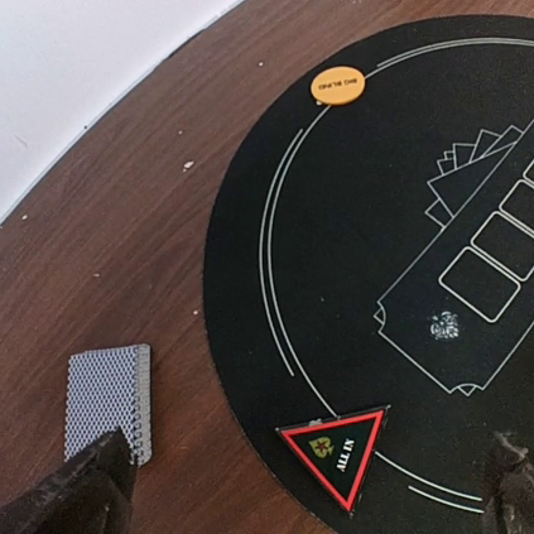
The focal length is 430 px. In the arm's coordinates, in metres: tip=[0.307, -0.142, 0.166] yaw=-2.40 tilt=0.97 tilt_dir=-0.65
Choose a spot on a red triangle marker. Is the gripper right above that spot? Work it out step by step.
Red triangle marker: at (333, 448)
Spot straight below the gripper: (371, 465)
Error right in the picture ≈ -0.020 m
Error up in the picture ≈ 0.010 m
Picture right, in the arm's axes = (cos(yaw), sin(yaw)) = (cos(-2.40), sin(-2.40)) = (-0.737, -0.675)
Picture up, in the arm's axes = (-sin(yaw), cos(yaw)) = (0.675, -0.737)
Move = error right × picture right + error up × picture up = -0.020 × (-0.737, -0.675) + 0.010 × (0.675, -0.737) = (0.021, 0.006) m
Goal = tip + move = (0.307, -0.142) + (0.021, 0.006) = (0.328, -0.136) m
Length of the move = √(0.021² + 0.006²) = 0.022 m
Lined up (within 0.02 m)? 0.022 ≥ 0.02, so no
